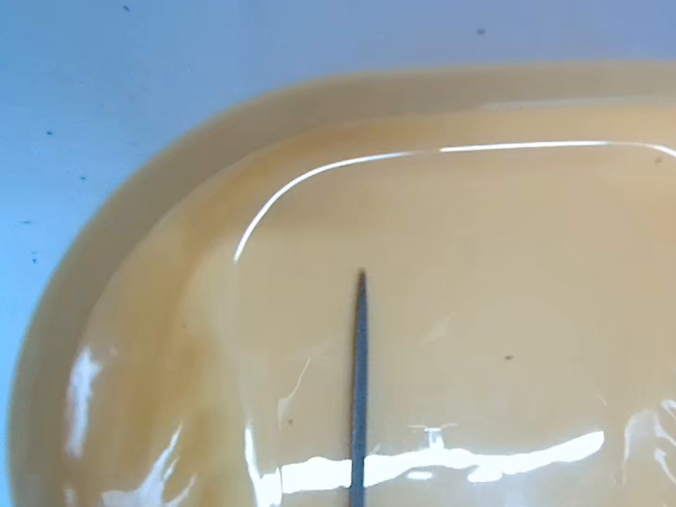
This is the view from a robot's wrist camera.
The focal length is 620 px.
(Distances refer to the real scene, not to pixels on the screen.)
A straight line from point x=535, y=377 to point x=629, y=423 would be 0.033 m long.
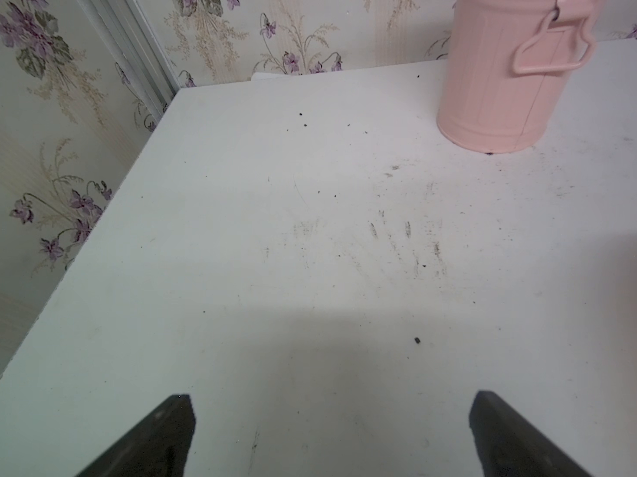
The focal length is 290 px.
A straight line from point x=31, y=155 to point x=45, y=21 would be 0.133 m long.
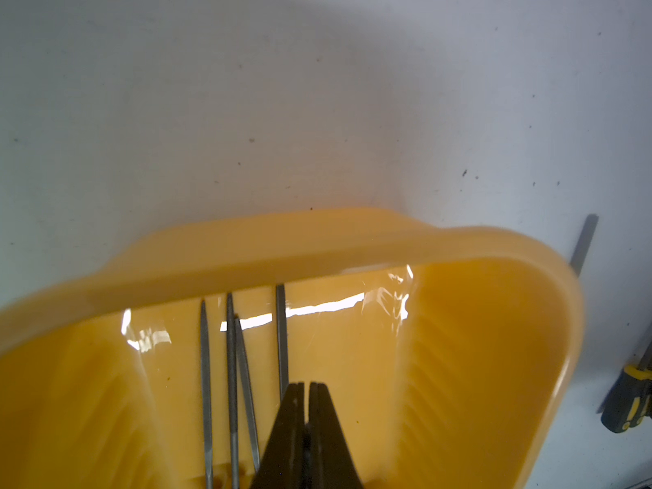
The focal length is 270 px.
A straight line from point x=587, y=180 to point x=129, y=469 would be 0.268 m long.
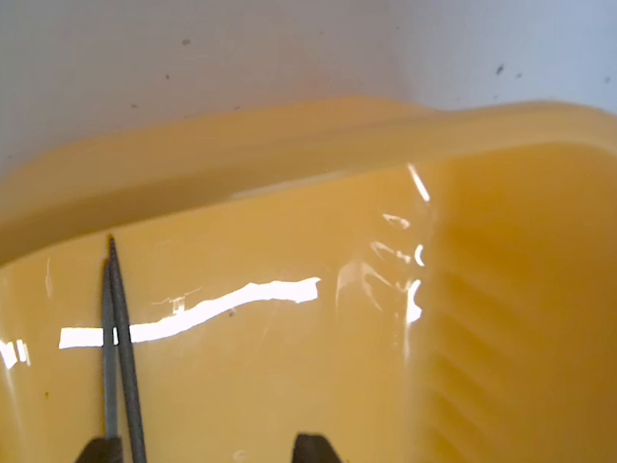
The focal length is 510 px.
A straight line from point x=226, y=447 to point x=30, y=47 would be 0.133 m long.
